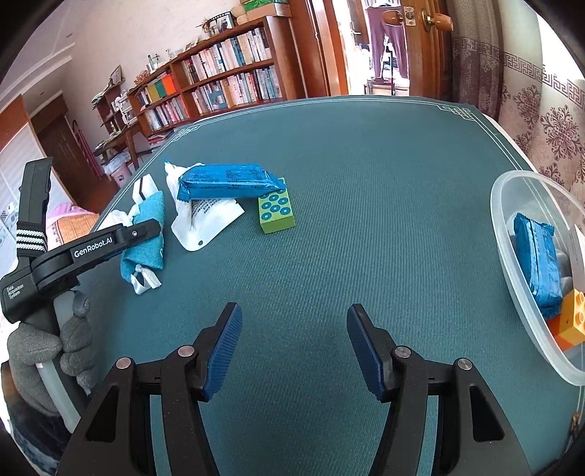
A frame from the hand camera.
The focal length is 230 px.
**Question:** What is the camera-relative position of the blue wrapper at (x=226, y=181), in centimeters, with the axes x right, y up, z backward?
**Answer:** (-6.1, 6.1, -19.3)

